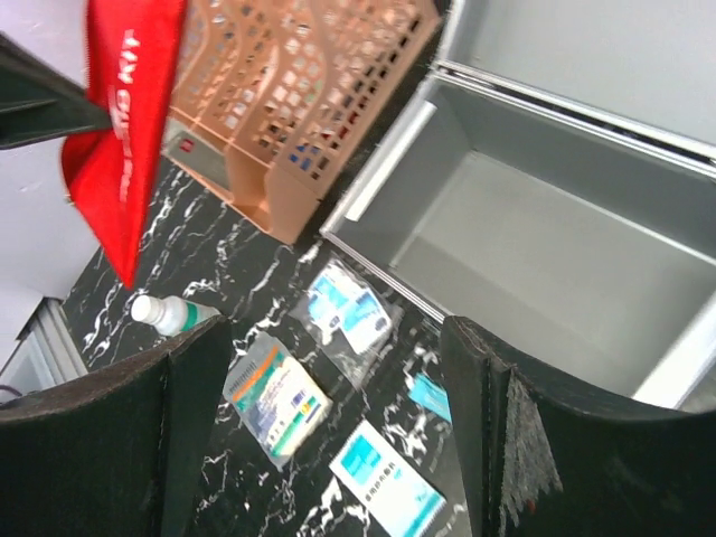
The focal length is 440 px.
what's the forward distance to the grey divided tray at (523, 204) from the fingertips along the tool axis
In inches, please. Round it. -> 9
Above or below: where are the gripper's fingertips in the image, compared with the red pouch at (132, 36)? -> below
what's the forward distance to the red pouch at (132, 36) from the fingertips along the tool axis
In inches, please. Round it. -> 7
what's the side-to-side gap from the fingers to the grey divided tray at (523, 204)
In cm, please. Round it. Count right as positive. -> 16
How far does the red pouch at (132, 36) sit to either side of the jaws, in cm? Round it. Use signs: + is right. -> -12
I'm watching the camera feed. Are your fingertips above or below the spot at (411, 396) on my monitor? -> above
